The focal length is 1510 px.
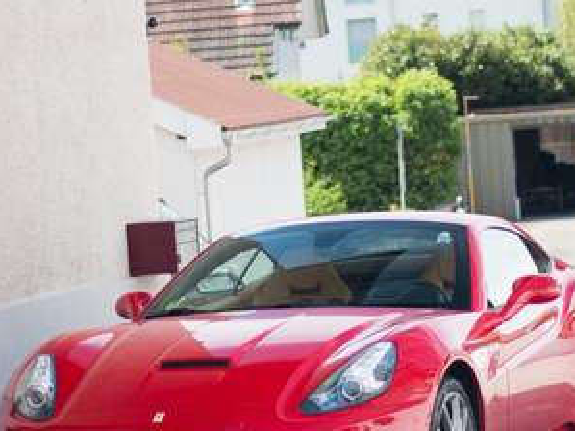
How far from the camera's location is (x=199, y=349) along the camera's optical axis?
20.6ft

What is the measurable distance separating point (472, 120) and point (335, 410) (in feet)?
116

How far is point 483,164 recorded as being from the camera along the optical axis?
1610 inches

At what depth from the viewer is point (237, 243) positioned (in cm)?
756

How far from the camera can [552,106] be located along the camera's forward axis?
42414 mm

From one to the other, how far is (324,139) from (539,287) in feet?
92.2

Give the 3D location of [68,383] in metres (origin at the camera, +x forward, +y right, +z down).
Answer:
(6.24, -0.91, 0.70)

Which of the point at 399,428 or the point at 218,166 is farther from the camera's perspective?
the point at 218,166

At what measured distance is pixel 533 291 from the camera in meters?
7.00

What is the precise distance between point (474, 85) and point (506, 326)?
42.2 m

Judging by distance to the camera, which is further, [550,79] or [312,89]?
[550,79]

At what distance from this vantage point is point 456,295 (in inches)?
270

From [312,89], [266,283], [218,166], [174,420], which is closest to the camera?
[174,420]

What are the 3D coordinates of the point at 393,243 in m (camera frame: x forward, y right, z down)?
(7.20, 0.50, 0.13)

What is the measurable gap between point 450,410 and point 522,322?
985mm

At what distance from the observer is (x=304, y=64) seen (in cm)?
6731

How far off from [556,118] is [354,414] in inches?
1414

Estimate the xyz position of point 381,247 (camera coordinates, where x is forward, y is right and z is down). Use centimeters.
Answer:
(717, 45, 15)

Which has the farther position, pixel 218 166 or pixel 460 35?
pixel 460 35

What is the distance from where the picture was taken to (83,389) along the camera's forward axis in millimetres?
6164

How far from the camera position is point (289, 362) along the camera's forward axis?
19.7ft

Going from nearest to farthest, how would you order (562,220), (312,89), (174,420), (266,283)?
(174,420) → (266,283) → (312,89) → (562,220)

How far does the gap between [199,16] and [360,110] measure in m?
7.32
